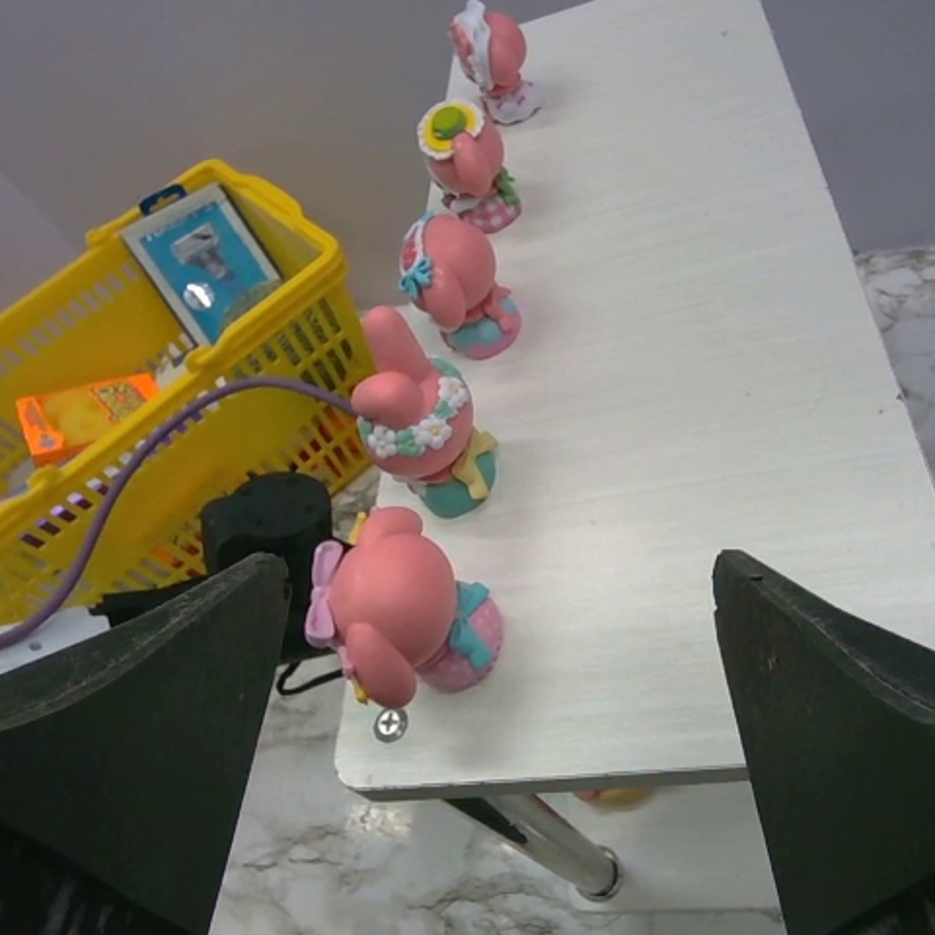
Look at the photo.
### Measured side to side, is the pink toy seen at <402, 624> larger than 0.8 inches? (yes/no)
Yes

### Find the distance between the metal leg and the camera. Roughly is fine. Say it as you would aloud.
Thirteen inches

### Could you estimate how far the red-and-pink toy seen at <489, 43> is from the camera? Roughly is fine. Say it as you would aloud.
Sixteen inches

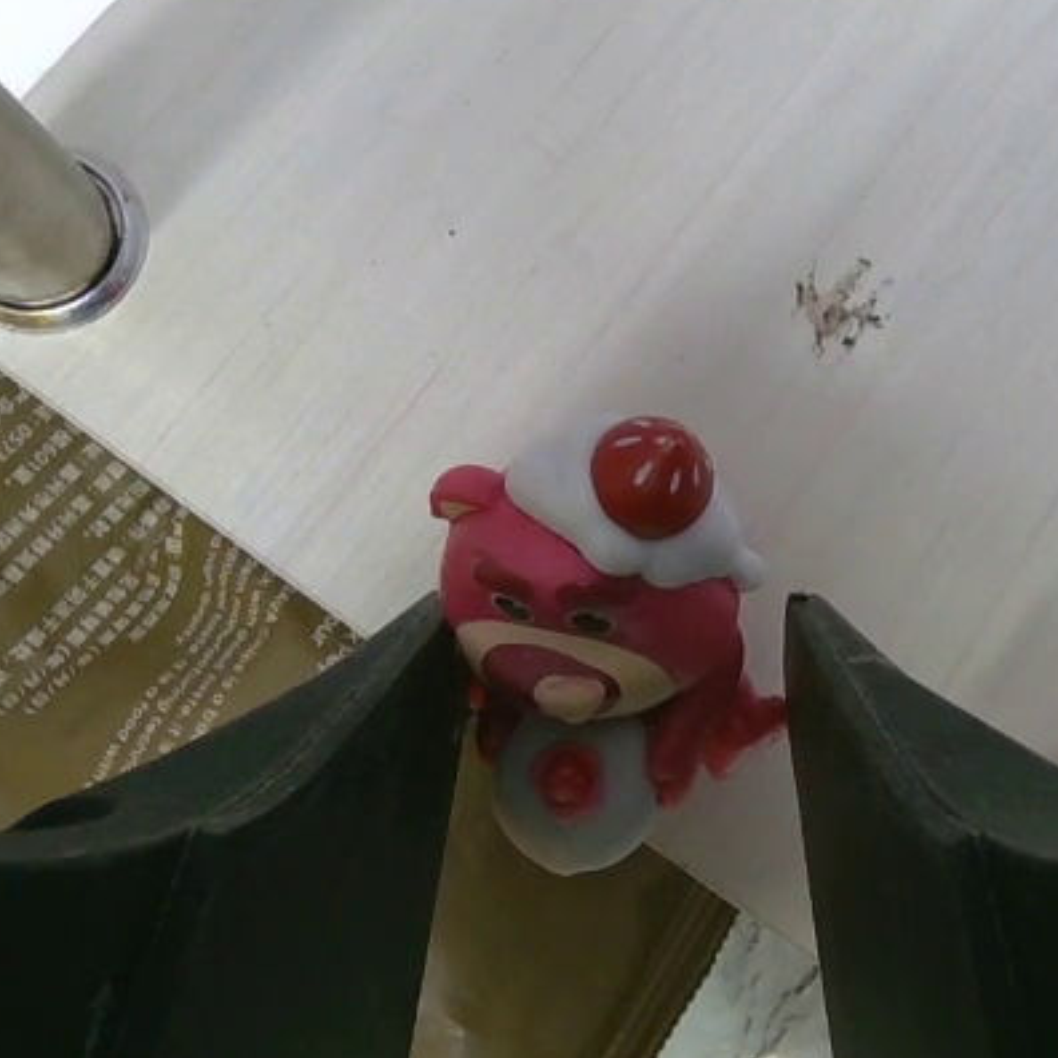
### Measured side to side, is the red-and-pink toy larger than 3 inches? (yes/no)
No

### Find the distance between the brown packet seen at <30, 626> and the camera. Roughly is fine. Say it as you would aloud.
Eight inches

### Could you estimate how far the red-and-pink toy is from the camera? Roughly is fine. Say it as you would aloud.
Five inches

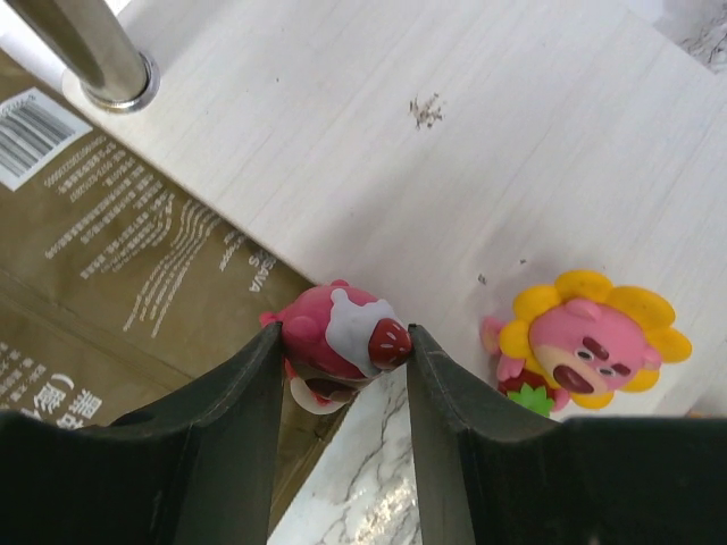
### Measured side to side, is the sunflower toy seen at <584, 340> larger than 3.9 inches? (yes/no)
No

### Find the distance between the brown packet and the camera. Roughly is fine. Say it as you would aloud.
Eight inches

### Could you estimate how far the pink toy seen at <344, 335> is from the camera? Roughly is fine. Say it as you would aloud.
Five inches

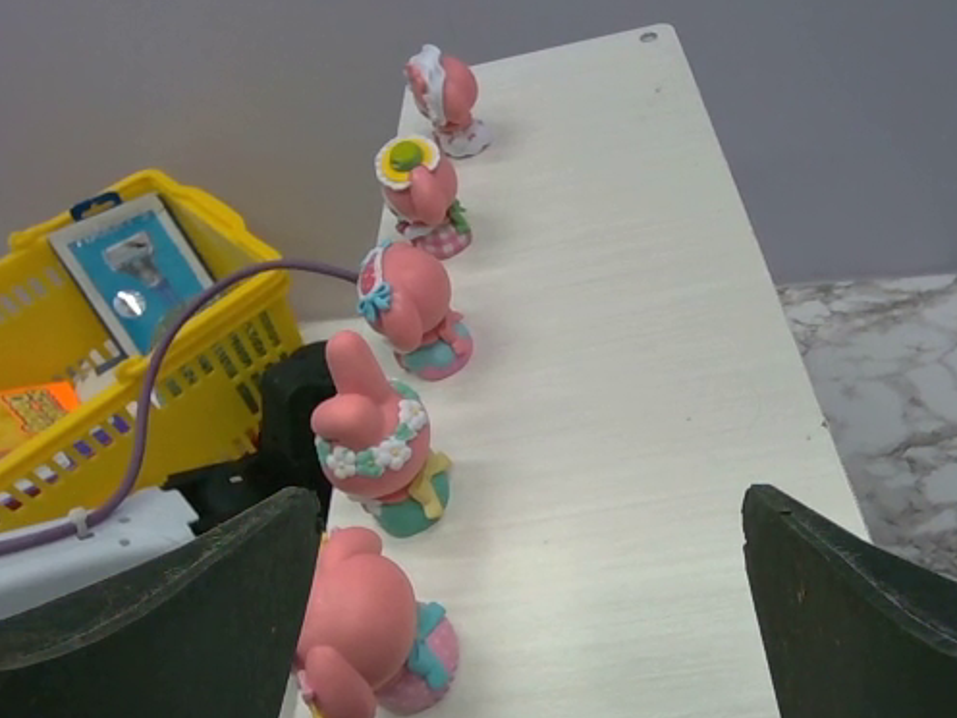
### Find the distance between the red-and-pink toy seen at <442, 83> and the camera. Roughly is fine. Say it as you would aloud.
Seventeen inches

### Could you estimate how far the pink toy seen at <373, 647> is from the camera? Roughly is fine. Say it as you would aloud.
Eight inches

